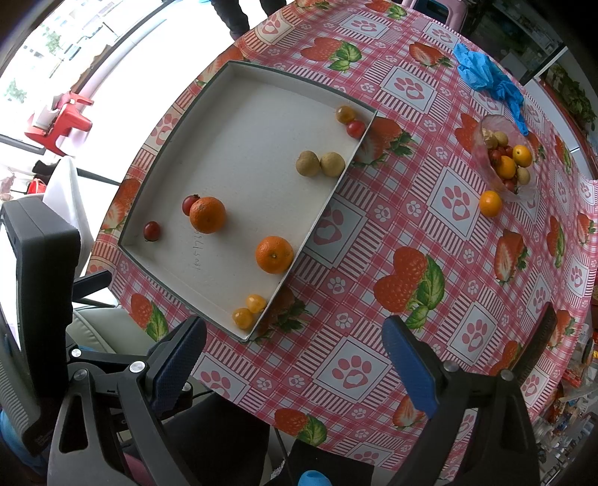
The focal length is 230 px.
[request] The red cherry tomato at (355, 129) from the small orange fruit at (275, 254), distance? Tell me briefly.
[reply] It comes to 0.170 m.
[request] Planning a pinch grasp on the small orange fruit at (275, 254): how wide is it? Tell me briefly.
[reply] I'd estimate 0.038 m.
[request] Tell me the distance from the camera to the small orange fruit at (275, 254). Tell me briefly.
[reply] Depth: 0.225 m.
